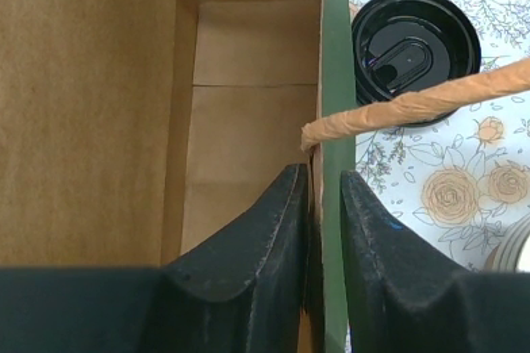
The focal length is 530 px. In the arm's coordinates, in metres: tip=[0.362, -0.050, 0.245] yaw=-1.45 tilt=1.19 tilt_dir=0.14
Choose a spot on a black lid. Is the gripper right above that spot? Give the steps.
Black lid: at (414, 38)
Where the gripper would land: (322, 181)
Gap right in the picture ≈ 0.054 m
Gap up in the picture ≈ 0.135 m
Picture right, in the arm's axes = (cos(yaw), sin(yaw)) = (cos(-1.45), sin(-1.45)) = (0.121, -0.993)
Picture up, in the arm's axes = (-sin(yaw), cos(yaw)) = (0.993, 0.121)
Move = gap right × picture right + gap up × picture up = 0.054 × (0.121, -0.993) + 0.135 × (0.993, 0.121) = (0.141, -0.037) m
New position = tip + move = (0.362, -0.050) + (0.141, -0.037) = (0.503, -0.087) m
Distance to move = √(0.141² + (-0.037)²) = 0.146 m
Lined up (within 0.02 m)? 0.146 ≥ 0.02, so no
